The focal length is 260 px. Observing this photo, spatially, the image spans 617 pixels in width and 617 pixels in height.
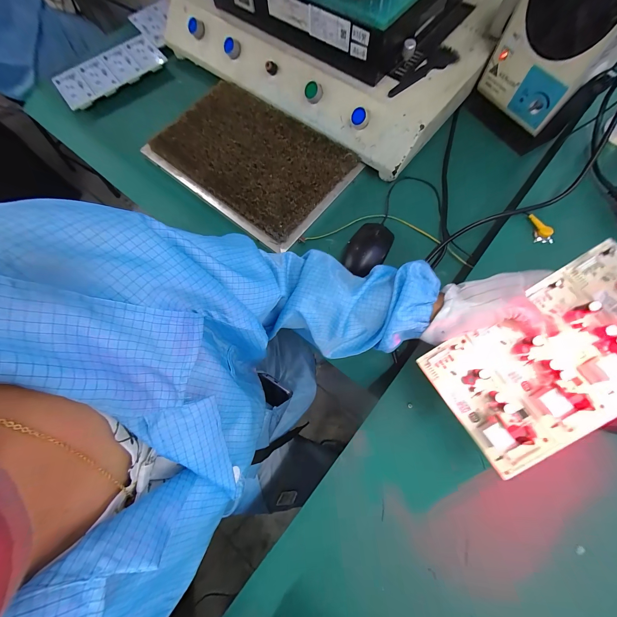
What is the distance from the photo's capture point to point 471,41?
0.45 meters

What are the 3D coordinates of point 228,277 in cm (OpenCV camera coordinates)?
(-6.7, -2.6, 21.6)

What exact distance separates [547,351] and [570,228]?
254 millimetres

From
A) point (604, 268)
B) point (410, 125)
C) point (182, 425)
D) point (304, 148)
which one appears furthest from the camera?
point (304, 148)

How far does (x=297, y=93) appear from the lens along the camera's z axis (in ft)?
1.51

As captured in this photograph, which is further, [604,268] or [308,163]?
[308,163]

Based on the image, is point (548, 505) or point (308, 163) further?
point (308, 163)

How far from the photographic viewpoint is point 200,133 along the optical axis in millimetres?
480

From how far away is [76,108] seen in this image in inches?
21.02

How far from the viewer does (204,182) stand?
44.9cm

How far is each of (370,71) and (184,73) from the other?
1.415ft

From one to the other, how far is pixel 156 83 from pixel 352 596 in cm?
92.0

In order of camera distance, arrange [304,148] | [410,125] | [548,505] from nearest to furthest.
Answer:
[548,505], [410,125], [304,148]

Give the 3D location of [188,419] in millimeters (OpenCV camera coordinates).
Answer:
(-85, 78, 183)

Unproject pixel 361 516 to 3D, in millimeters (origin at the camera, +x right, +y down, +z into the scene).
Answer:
(59, 234, 293)

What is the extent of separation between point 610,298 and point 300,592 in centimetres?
42.6

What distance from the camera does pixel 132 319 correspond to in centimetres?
15.5

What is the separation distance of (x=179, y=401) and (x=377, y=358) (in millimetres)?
286

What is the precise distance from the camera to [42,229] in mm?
137

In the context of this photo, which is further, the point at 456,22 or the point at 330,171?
the point at 456,22

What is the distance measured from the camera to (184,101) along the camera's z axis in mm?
575

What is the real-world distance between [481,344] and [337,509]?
9.46 inches

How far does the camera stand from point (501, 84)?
1.483ft
